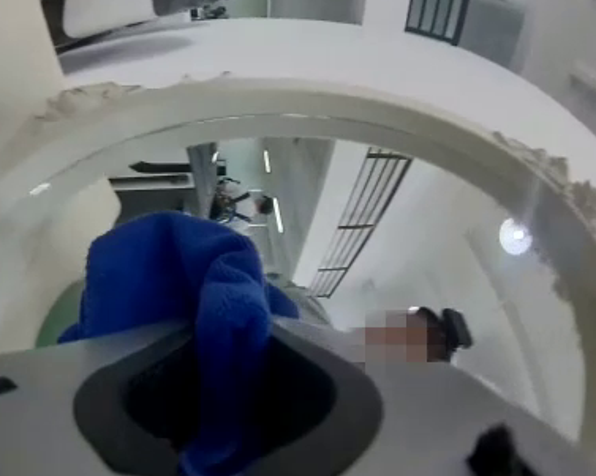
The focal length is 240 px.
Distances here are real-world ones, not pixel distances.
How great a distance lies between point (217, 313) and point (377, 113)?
0.952ft

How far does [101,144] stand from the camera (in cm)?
18.2

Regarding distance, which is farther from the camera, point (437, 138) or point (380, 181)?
point (380, 181)

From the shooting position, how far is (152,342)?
0.244ft

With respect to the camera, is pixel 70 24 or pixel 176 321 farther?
pixel 70 24

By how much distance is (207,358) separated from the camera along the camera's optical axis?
0.276 feet

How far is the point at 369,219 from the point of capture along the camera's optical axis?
4191mm

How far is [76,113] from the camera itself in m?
0.186

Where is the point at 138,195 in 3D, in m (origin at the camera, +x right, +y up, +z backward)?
(-0.595, 0.148, -0.754)

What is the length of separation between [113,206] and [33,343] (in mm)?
469

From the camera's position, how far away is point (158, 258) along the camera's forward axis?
0.102 m

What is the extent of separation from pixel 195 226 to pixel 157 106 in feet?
0.642

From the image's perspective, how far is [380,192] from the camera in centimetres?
376.0

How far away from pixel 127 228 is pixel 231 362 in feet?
0.265

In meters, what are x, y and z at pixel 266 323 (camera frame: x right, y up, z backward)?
(-0.011, -0.033, -0.091)

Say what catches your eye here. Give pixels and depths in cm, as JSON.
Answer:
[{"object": "bunched blue cloth", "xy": [182, 275], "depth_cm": 10.2}]

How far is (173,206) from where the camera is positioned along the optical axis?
855 mm

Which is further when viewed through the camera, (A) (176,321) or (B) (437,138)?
(B) (437,138)
